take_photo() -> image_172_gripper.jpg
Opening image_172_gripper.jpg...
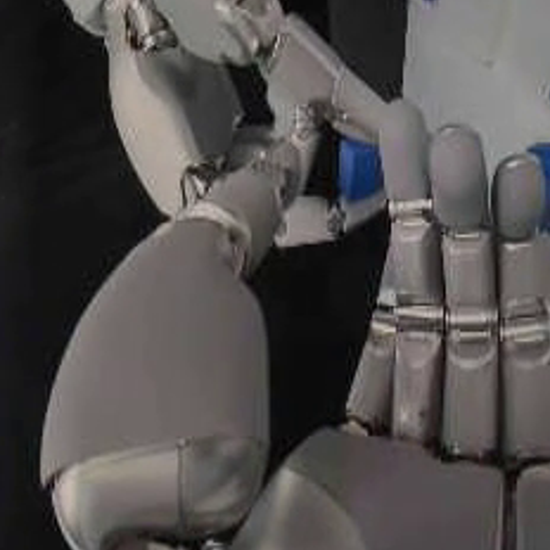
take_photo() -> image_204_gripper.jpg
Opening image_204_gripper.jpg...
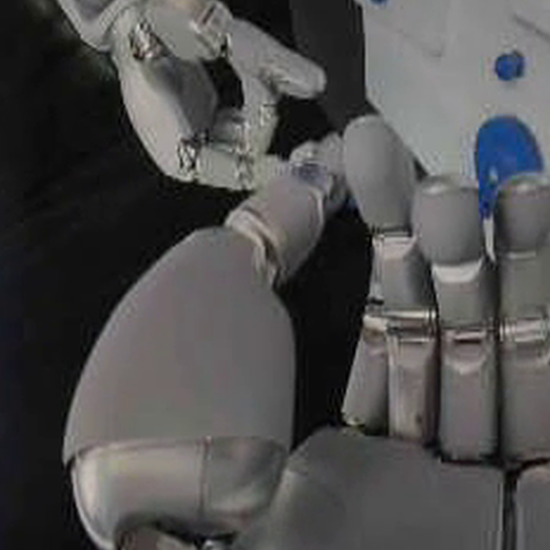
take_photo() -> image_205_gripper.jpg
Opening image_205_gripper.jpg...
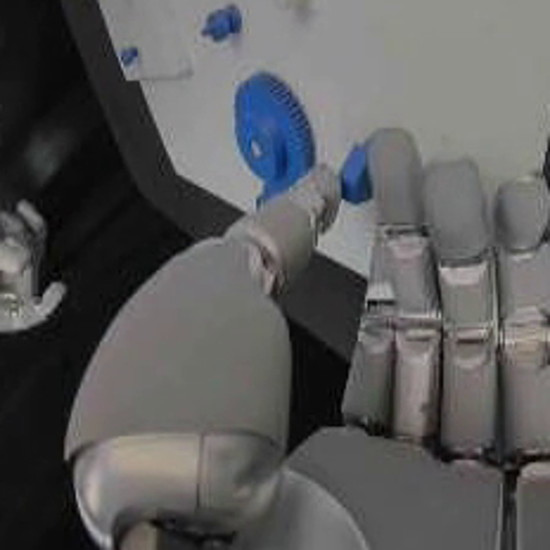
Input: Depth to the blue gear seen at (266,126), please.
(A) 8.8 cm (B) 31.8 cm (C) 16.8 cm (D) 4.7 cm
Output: C
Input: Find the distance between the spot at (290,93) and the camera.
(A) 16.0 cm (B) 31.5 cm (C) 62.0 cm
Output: A
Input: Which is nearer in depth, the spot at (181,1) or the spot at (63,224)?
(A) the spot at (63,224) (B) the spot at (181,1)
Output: B
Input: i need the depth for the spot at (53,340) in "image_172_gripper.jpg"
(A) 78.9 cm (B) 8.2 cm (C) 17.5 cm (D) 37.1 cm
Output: A
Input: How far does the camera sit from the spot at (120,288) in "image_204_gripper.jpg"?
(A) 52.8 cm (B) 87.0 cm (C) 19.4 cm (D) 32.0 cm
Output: B
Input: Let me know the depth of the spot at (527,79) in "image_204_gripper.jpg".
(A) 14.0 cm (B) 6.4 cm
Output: A
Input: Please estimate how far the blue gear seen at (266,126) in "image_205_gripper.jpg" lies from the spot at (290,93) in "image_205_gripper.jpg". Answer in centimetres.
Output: 1.9 cm
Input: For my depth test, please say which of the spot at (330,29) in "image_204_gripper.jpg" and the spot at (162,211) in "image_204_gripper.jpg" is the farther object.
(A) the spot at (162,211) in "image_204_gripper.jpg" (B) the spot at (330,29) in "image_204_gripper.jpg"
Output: A
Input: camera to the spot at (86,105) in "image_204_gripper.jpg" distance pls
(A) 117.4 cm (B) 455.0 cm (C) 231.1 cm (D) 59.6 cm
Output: A
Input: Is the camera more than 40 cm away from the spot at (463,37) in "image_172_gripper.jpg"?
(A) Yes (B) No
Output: B
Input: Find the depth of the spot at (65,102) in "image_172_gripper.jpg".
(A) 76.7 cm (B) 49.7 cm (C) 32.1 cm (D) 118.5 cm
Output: D
